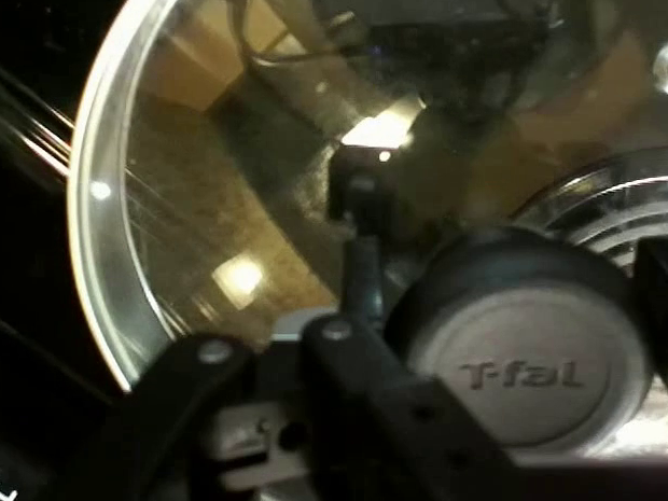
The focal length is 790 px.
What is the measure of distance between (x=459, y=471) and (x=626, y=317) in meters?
0.078

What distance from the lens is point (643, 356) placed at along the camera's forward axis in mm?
154

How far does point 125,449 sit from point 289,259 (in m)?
0.136

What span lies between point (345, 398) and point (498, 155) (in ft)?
0.419

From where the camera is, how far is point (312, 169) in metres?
0.223

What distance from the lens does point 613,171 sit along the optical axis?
21.4 cm

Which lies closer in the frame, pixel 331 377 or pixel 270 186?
pixel 331 377

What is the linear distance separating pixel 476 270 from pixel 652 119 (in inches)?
3.45

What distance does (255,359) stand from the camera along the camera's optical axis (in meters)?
0.123

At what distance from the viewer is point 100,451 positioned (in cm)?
9.9

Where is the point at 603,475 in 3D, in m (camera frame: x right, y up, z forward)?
(0.032, -0.027, 0.095)

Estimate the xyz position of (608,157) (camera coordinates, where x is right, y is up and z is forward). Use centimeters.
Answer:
(7.6, 2.6, 21.4)

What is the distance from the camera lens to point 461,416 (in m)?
0.096

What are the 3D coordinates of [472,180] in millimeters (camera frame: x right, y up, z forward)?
(39, 20, 218)

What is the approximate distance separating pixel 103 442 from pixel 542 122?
0.154 metres

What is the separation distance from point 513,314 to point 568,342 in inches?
0.49

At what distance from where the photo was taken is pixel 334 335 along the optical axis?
0.124 m

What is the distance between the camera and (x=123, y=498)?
0.296 ft

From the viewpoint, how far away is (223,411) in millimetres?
109

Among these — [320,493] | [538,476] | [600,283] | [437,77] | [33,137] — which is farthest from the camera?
[33,137]

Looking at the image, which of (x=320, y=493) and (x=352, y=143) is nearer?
(x=320, y=493)

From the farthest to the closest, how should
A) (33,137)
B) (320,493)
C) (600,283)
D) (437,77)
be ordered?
1. (33,137)
2. (437,77)
3. (600,283)
4. (320,493)
